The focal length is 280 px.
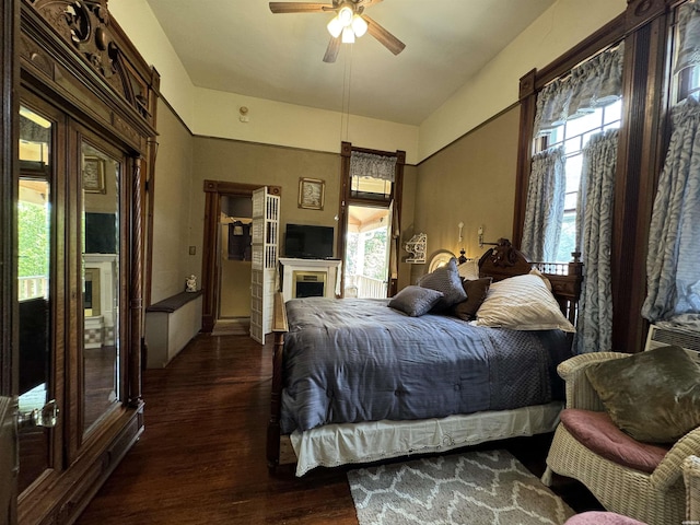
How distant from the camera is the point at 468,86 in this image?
351 cm

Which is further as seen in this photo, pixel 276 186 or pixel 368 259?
pixel 368 259

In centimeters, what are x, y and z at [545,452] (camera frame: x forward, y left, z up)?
(184, -127, -123)

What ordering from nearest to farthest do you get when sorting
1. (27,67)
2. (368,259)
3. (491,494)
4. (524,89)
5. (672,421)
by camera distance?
(27,67) < (672,421) < (491,494) < (524,89) < (368,259)

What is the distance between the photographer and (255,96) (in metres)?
4.15

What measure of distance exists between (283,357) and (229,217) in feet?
13.9

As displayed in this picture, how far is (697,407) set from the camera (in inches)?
45.8

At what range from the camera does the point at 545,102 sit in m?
2.49

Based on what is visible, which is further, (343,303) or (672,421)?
(343,303)

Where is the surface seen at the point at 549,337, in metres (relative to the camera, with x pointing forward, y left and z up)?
(1.90, -1.34, -0.50)

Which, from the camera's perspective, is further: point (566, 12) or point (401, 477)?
point (566, 12)

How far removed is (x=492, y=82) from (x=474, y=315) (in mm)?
2631

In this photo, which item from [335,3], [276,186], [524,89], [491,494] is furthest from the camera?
[276,186]

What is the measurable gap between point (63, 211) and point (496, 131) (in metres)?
3.55

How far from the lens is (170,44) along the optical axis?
3.11 m

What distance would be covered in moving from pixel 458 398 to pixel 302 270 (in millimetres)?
2973

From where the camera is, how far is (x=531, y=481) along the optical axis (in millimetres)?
1577

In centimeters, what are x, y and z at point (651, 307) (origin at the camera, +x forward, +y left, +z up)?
(168, -179, -27)

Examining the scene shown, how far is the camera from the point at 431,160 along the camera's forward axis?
4.39 meters

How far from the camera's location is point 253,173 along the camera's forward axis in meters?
4.29

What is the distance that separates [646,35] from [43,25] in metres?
3.05

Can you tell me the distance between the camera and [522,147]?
2695mm

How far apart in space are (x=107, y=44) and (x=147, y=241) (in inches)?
80.1
